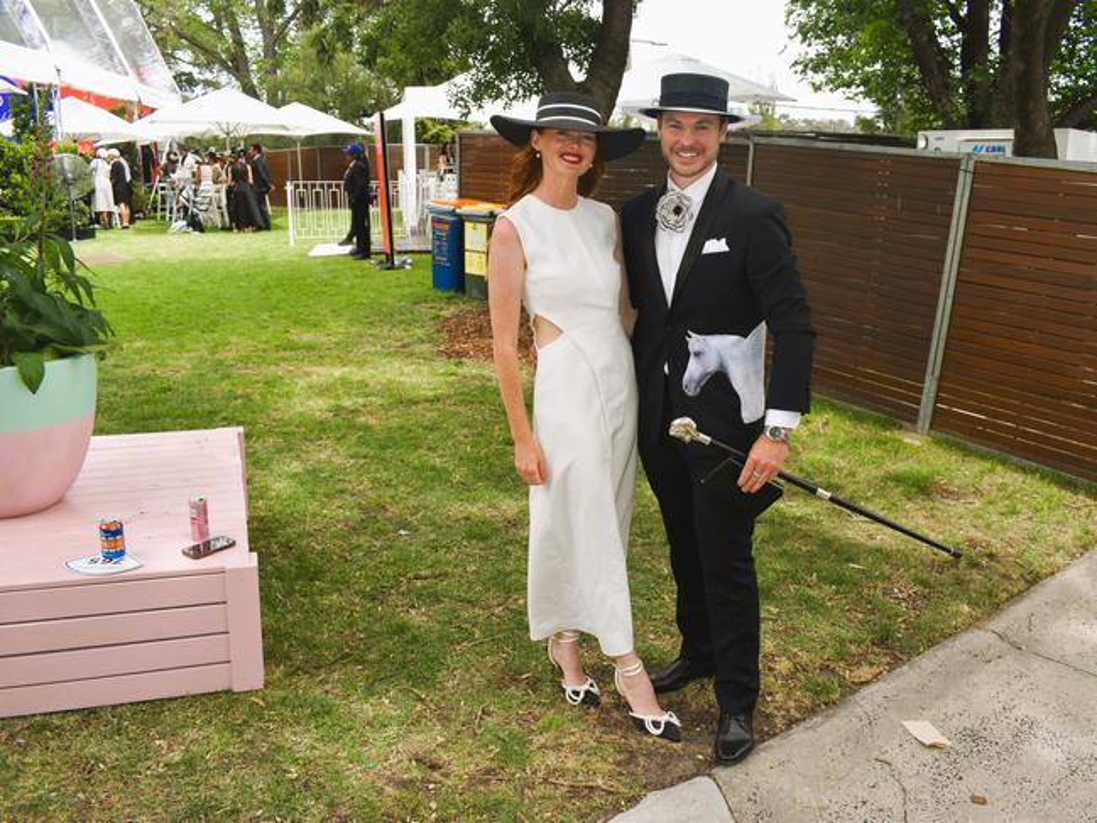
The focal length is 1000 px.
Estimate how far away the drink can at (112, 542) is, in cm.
333.4
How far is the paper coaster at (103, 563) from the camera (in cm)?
331.4
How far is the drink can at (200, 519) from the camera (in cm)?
352.3
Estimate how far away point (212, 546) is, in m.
3.463
